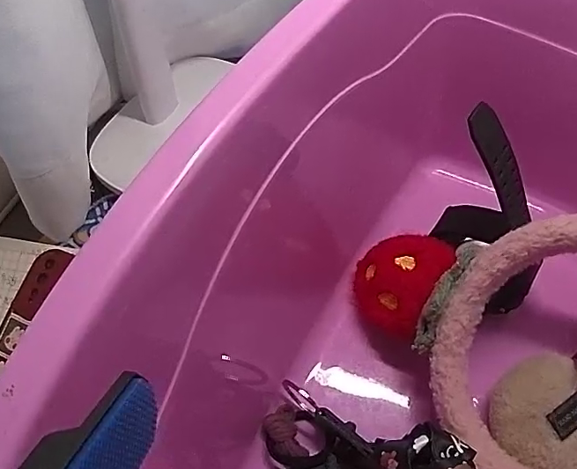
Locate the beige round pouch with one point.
x=536, y=414
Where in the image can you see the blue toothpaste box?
blue toothpaste box not visible
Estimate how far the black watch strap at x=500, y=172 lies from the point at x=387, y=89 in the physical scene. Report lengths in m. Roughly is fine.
about 0.07 m
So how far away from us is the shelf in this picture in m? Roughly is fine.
not in this picture
